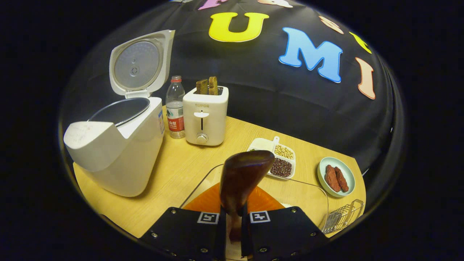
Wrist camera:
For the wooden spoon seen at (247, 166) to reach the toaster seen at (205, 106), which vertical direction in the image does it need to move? up
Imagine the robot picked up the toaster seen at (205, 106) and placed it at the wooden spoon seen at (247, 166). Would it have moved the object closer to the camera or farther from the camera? closer
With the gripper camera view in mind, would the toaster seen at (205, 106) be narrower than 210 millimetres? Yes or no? Yes
